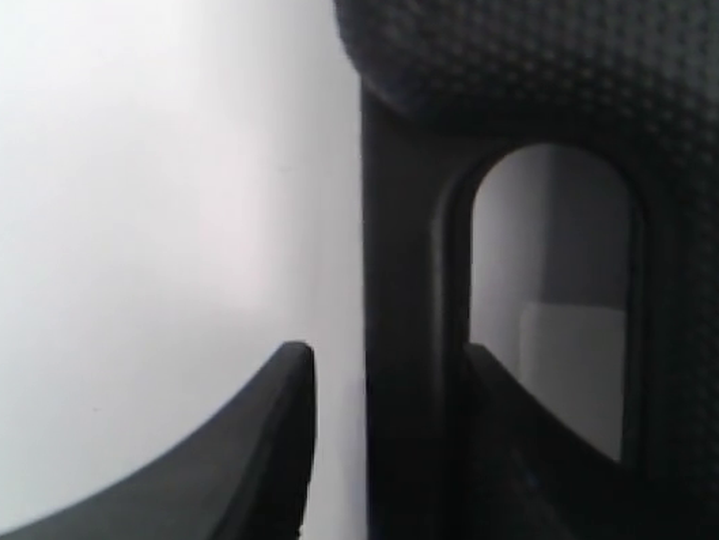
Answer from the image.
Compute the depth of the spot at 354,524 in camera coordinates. 6.0 inches
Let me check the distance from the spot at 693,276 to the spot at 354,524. 4.2 inches
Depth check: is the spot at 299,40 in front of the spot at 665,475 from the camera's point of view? no
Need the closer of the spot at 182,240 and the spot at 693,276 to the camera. the spot at 693,276
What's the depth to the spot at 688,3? 2.3 inches
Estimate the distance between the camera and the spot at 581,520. 2.5 inches
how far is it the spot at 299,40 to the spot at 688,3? 3.7 inches
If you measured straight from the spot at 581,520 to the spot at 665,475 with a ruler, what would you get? 0.7 inches
